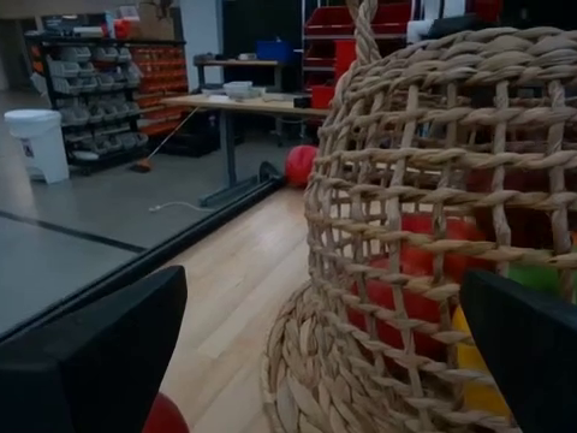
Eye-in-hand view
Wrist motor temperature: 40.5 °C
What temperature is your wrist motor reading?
40.5 °C

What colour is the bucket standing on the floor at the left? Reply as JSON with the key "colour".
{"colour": "white"}

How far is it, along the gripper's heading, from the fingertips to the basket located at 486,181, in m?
0.087

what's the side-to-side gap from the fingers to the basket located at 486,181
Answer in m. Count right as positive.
0.082

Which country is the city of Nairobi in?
Kenya

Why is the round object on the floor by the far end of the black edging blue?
It isn't blue; the round object there is red.

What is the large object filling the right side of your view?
A woven basket

